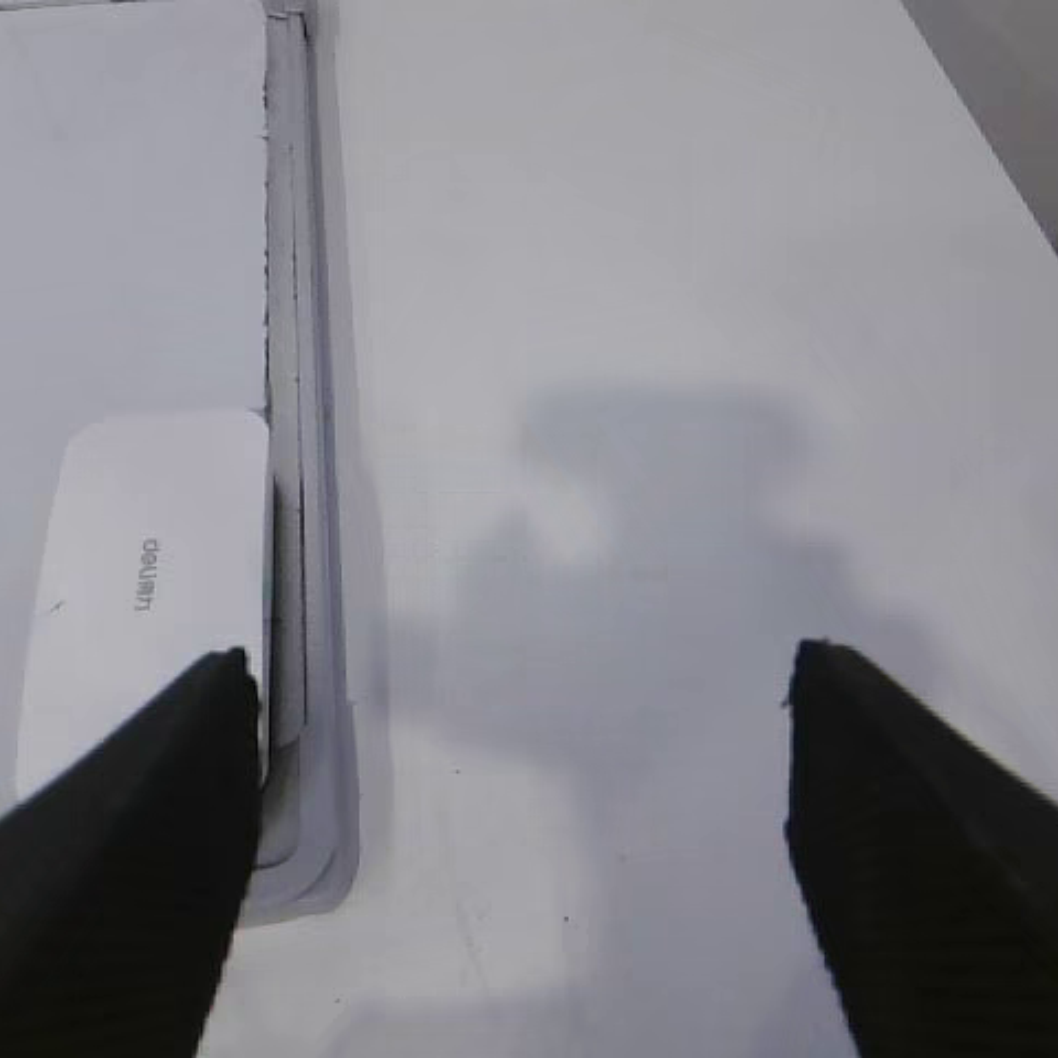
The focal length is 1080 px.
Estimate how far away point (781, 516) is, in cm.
37.3
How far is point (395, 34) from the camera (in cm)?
53.6
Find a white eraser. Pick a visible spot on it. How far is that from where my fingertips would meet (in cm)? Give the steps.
Where the fingertips would meet: pixel (521, 715), depth ≈ 12.1 cm
White eraser: pixel (153, 583), depth ≈ 30.4 cm
Ahead = object depth - fingertip depth = 30.4 - 12.1 = 18.3 cm
Right of the fingertips ≈ -10.5 cm
Down from the fingertips ≈ 0.1 cm
Distance = sqrt(ahead^2 + right^2 + down^2) = sqrt(18.3^2 + (-10.5)^2 + 0.1^2) = 21.1 cm
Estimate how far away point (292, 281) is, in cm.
41.8
